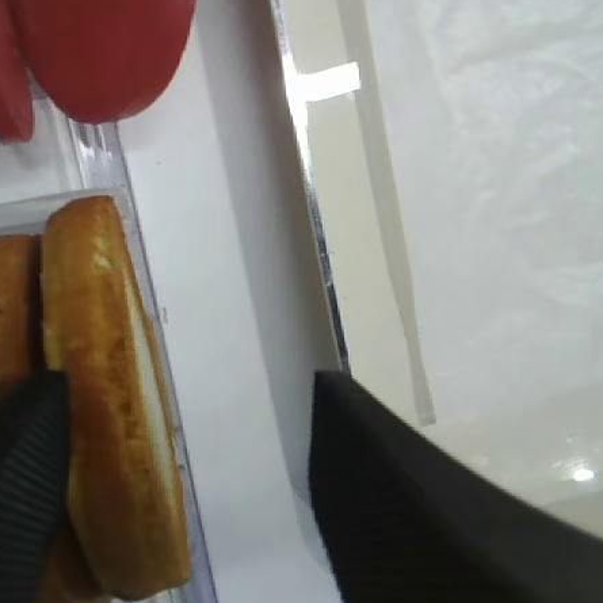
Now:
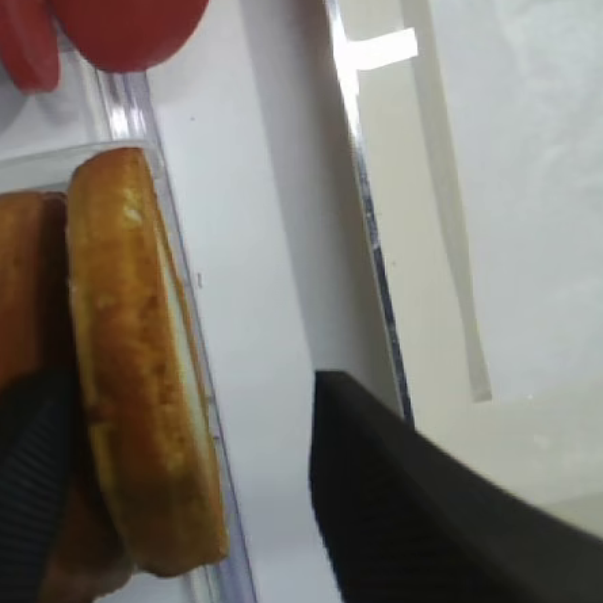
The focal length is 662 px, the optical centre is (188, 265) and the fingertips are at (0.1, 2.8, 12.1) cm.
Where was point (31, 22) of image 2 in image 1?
[11, 75]
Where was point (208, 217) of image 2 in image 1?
[174, 255]
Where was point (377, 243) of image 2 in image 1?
[330, 281]
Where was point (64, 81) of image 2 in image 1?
[37, 129]
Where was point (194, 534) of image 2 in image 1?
[158, 561]
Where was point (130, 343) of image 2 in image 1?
[99, 382]
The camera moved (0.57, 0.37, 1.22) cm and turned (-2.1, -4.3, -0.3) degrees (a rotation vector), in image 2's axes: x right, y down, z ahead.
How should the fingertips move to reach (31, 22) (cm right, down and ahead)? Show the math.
In image 1: (11, 75)
Lens distortion: small
Corrected for the turn = (11, 75) rotated by (2.1, 4.3, 0.3) degrees = (63, 51)
Parallax in x = 63 - 31 = 32 px
Pixels from centre = 63 - 188 = -125 px
Depth = (focal length · move right - pixels from centre · move ahead) / parallax = (662 · 0.57 - (-125) · 1.22) / 32 = (377.34 - (-152.5)) / 32 = 529.84 / 32 = 16.6 cm
Right of the camera = (x - centre x) · depth / focal length = (31 - 188) · 16.6 / 662 = -3.9 cm
Down from the camera = (y - centre y) · depth / focal length = (22 - 265) · 16.6 / 662 = -6.1 cm
From the fingertips = (right, down, depth) - fingertips = (-3.9, -6.1, 16.6) - (0.1, 2.8, 12.1) = (-4.0, -8.9, 4.5) cm
Between the fingers? no
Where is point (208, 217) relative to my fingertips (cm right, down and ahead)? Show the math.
In image 1: (174, 255)
Lens distortion: small
Corrected for the turn = (174, 255) rotated by (2.1, 4.3, 0.3) degrees = (224, 231)
Parallax in x = 224 - 208 = 16 px
Pixels from centre = 224 - 188 = 36 px
Depth = (focal length · move right - pixels from centre · move ahead) / parallax = (662 · 0.57 - 36 · 1.22) / 16 = (377.34 - 43.92) / 16 = 333.42 / 16 = 20.8 cm
Right of the camera = (x - centre x) · depth / focal length = (208 - 188) · 20.8 / 662 = 0.6 cm
Down from the camera = (y - centre y) · depth / focal length = (217 - 265) · 20.8 / 662 = -1.5 cm
From the fingertips = (right, down, depth) - fingertips = (0.6, -1.5, 20.8) - (0.1, 2.8, 12.1) = (0.5, -4.3, 8.7) cm
Between the fingers? no
